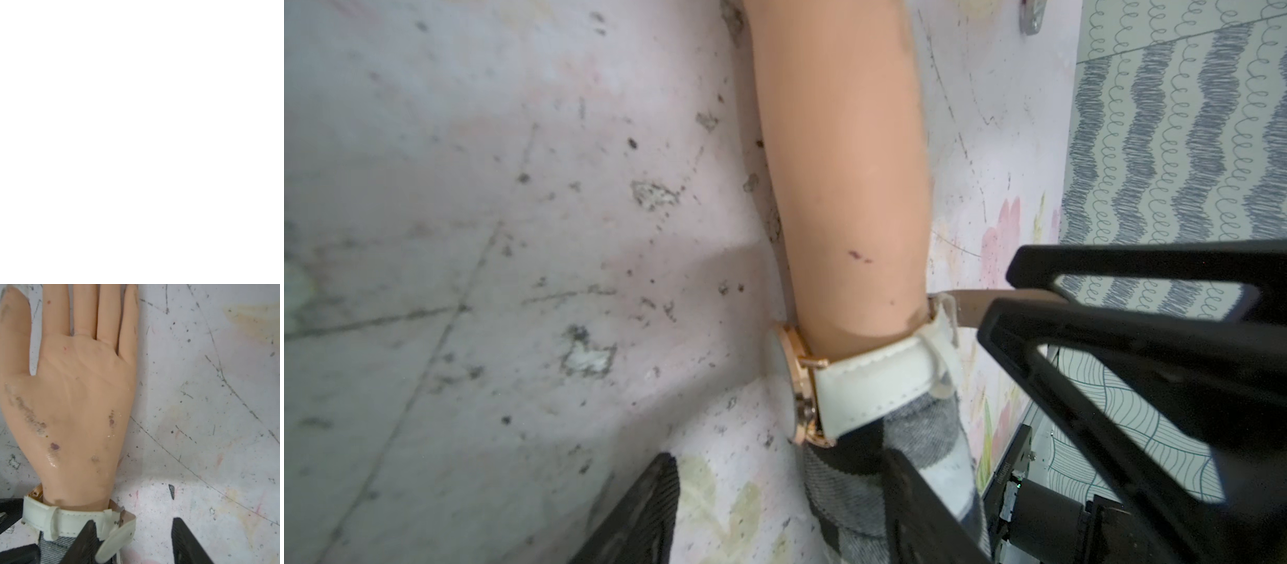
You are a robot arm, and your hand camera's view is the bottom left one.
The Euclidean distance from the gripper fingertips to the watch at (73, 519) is 1.5 inches.
